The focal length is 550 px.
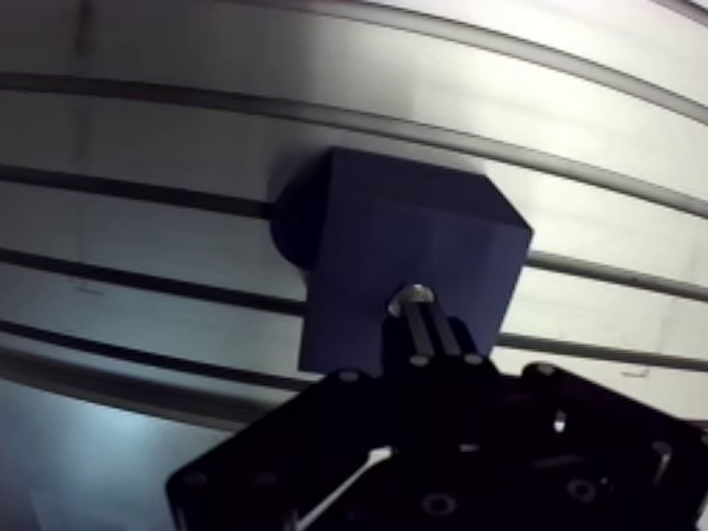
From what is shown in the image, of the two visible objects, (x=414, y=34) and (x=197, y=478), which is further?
(x=414, y=34)

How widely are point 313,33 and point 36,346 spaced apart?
0.24 m

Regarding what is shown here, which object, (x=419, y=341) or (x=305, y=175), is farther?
(x=305, y=175)

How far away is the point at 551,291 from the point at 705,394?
16.8 cm

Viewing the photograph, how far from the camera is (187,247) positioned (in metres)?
0.26

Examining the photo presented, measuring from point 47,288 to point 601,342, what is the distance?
320 millimetres

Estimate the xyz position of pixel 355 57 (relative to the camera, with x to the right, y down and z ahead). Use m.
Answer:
(0.001, -0.091, 0.225)

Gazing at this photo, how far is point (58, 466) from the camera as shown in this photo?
12.42 inches

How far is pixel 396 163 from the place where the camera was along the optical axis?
0.760 ft

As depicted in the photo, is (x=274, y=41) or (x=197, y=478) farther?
(x=274, y=41)

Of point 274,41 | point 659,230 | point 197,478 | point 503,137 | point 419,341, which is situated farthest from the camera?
point 659,230

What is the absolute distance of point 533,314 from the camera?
284mm

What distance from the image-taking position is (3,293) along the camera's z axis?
0.27 m

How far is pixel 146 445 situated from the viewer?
11.99 inches

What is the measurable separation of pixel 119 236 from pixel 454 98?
17.7cm

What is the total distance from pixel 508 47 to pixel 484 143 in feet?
0.16

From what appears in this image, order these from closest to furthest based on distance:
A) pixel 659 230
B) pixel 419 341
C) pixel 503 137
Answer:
pixel 419 341, pixel 503 137, pixel 659 230

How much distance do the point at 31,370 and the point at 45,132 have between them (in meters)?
0.15

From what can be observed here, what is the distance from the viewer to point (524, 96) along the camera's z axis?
9.21 inches

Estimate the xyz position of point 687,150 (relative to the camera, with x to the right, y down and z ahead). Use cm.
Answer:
(17.8, -6.1, 24.4)

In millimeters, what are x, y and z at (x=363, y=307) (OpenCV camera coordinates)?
(4, 15, 199)

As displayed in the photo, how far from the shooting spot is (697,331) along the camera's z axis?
0.29 metres

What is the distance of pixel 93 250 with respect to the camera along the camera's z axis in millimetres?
261
